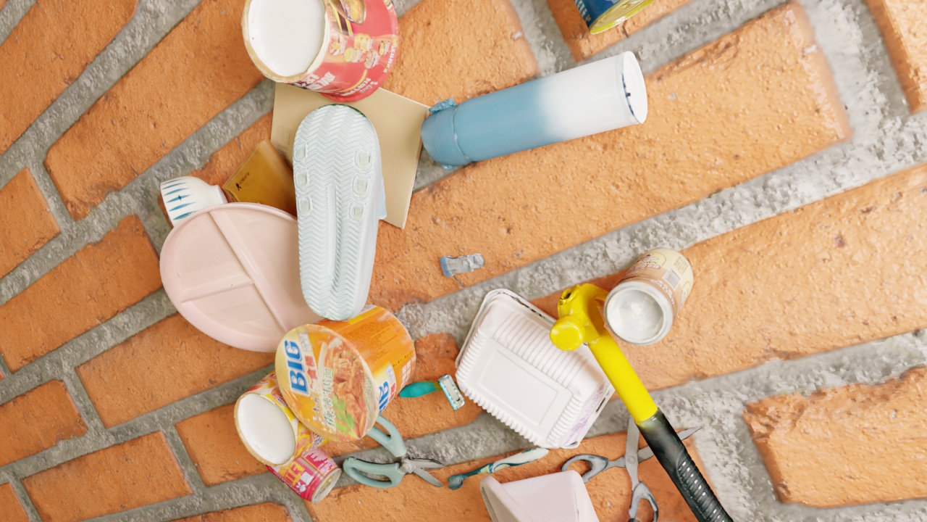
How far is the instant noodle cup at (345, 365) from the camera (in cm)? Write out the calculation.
Endpoints: (275, 364), (415, 364)
Physical size ≈ 17.2 cm
Apparent size = 415 - 275 = 140 px
Focal length ≈ 660 px
Distance from the camera = focal length · physical size / apparent size = 660 · 17.2 / 140 = 81.1 cm
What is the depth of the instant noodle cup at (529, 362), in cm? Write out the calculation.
Endpoints: (468, 331), (596, 418)
Physical size ≈ 17.0 cm
Apparent size = √((596 - 468)² + (418 - 331)²) = 155 px
Distance from the camera = focal length · physical size / apparent size = 660 · 17.0 / 155 = 72.4 cm
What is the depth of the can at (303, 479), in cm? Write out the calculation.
Endpoints: (268, 466), (313, 502)
Physical size ≈ 8.3 cm
Apparent size = √((313 - 268)² + (502 - 466)²) = 58 px
Distance from the camera = focal length · physical size / apparent size = 660 · 8.3 / 58 = 94.4 cm
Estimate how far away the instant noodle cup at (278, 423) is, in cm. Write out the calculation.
Endpoints: (246, 391), (297, 458)
Physical size ≈ 11.3 cm
Apparent size = √((297 - 246)² + (458 - 391)²) = 84 px
Distance from the camera = focal length · physical size / apparent size = 660 · 11.3 / 84 = 88.8 cm
